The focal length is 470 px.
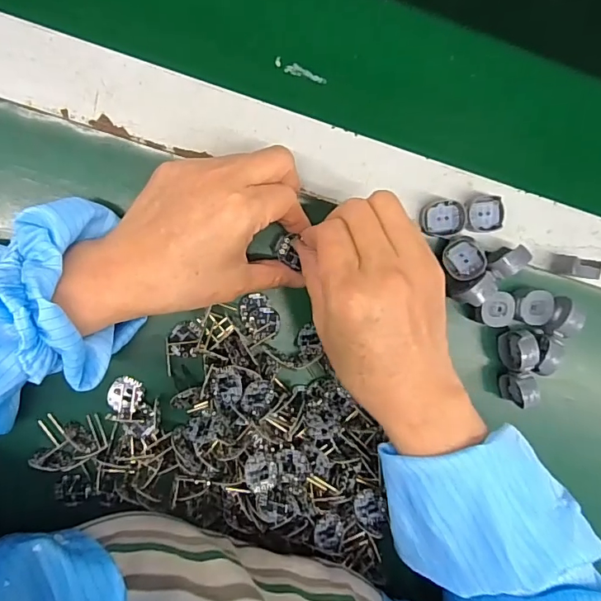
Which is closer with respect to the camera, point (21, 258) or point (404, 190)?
point (21, 258)

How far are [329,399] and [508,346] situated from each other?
0.14 m

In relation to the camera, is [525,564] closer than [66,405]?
Yes

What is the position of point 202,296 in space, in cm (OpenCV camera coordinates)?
(-5.6, -0.2, 26.2)

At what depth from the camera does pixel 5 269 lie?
226 millimetres

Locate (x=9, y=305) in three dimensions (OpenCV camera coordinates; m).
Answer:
(-0.140, 0.002, 0.215)

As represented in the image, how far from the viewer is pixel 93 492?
31.8 cm

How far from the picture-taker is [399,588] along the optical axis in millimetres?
357

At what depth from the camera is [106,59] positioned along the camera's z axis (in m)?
0.28

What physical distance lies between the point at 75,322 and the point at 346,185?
0.20m

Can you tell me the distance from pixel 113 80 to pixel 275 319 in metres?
0.19

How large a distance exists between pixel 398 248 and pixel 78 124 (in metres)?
0.21

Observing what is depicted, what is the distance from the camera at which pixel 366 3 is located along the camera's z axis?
327 mm

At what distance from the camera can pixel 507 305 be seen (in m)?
0.35

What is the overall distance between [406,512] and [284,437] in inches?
3.41

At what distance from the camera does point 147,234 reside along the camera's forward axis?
0.25 m

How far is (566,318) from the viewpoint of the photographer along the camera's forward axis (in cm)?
35.5

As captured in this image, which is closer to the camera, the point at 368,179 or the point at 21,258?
the point at 21,258

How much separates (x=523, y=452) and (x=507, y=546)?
57 millimetres

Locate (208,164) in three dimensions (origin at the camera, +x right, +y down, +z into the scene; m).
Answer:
(-0.053, -0.077, 0.263)

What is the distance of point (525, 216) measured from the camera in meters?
0.36
